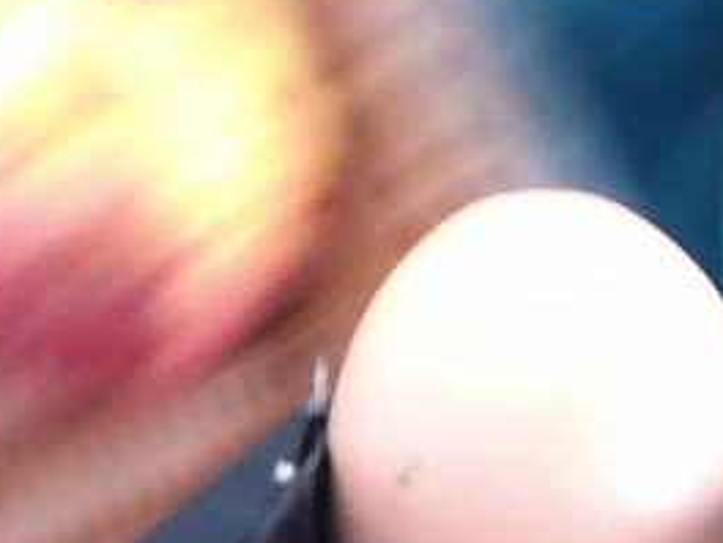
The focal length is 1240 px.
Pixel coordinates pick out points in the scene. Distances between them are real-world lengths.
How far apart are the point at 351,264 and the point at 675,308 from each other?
120 millimetres

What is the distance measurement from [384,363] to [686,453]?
28mm

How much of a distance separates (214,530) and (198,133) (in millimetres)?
112

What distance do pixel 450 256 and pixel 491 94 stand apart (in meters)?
0.162

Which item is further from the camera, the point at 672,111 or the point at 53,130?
the point at 672,111

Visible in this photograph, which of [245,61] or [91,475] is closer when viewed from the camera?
[245,61]

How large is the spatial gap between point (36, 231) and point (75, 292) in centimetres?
1.2

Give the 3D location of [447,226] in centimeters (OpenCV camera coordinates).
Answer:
(0.8, -0.4, 12.2)

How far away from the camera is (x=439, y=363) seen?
109 mm

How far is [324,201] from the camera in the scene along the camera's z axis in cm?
22.4

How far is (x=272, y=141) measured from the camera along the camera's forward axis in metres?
0.221

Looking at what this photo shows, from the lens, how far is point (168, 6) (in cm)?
21.7

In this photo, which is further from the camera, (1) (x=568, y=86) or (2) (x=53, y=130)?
(1) (x=568, y=86)

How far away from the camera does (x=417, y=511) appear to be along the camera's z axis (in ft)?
0.354

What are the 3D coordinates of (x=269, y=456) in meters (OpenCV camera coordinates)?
(-0.008, 0.016, 0.117)

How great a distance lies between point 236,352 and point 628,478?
165mm

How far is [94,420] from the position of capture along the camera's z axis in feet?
0.858

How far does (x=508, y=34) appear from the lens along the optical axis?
0.275 m

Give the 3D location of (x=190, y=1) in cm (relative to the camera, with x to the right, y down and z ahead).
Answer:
(-3.0, -4.7, 22.0)

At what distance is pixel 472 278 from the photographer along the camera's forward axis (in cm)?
11.3

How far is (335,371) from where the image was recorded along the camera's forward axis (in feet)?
0.820
